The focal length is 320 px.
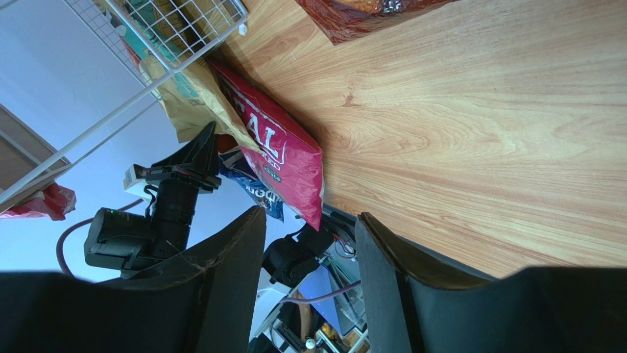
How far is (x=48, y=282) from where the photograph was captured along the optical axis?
3.4 cm

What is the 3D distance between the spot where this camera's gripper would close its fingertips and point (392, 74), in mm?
101

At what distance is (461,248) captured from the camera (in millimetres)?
295

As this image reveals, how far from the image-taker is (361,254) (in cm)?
12.5

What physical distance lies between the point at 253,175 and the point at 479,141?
1.472 ft

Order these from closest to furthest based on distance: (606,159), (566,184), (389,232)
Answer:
(389,232) → (606,159) → (566,184)

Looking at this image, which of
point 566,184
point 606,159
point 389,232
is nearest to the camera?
point 389,232

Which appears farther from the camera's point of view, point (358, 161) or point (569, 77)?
point (358, 161)

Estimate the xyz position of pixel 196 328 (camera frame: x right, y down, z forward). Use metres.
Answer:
(-0.024, 0.032, 0.065)

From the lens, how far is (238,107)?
0.38m

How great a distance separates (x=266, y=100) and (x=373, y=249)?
0.958ft

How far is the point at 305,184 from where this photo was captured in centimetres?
39.0

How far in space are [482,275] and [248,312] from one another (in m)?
0.27

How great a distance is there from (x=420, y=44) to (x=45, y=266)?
2.945 feet

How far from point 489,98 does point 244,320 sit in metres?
0.15

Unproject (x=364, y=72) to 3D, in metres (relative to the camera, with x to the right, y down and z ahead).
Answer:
(0.036, -0.068, 0.207)

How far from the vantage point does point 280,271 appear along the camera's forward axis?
1.895 ft

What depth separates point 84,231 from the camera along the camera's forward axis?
2.401 ft

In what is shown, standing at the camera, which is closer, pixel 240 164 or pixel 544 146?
pixel 544 146

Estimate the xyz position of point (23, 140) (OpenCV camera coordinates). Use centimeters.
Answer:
(-35.1, -4.2, 38.4)

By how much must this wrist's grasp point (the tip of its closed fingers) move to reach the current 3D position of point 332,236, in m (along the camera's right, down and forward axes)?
(0.047, 0.104, 0.477)

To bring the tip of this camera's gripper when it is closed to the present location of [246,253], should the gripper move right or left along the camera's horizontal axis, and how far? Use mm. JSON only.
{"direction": "left", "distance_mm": 22}

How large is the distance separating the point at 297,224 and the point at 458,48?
0.75m

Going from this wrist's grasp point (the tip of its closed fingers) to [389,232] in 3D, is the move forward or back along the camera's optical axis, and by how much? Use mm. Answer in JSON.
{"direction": "back", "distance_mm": 41}

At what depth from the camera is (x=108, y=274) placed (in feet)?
2.53

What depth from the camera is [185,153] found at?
1.578 ft

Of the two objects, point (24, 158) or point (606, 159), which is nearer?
point (606, 159)
